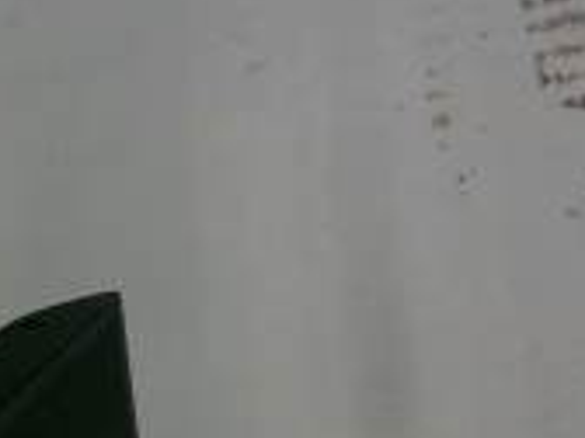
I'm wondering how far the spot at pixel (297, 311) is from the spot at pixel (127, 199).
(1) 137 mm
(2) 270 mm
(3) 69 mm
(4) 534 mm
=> (3)
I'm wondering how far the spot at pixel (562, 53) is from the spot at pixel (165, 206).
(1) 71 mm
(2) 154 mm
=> (2)
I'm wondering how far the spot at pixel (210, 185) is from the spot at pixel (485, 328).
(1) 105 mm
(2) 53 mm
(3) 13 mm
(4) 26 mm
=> (1)
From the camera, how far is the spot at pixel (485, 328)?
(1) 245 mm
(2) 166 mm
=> (1)
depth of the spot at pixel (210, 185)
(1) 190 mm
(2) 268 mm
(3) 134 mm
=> (2)
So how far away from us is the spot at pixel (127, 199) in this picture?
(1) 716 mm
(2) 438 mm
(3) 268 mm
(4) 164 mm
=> (3)
